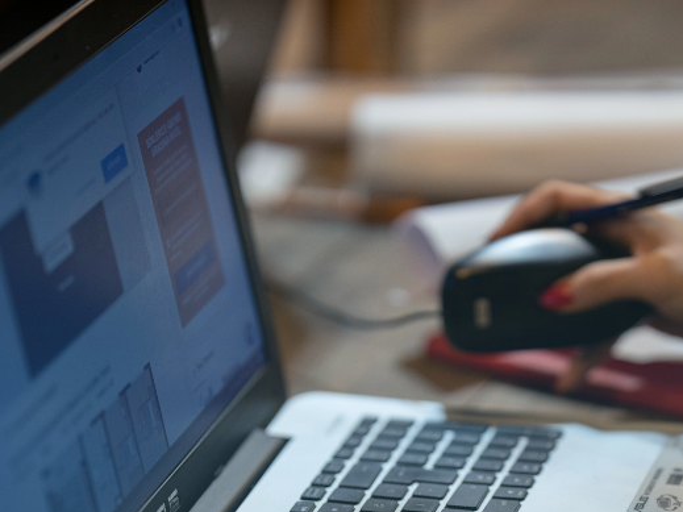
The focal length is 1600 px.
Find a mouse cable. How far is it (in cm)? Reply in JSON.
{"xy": [345, 315], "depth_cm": 102.0}
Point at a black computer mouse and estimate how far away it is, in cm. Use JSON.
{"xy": [517, 291], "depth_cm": 88.9}
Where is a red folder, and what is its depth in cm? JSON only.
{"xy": [642, 384], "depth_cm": 90.1}
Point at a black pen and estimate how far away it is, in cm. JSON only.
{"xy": [641, 200], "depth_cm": 89.3}
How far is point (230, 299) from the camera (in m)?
0.836
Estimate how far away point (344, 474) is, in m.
0.811
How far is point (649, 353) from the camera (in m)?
0.941
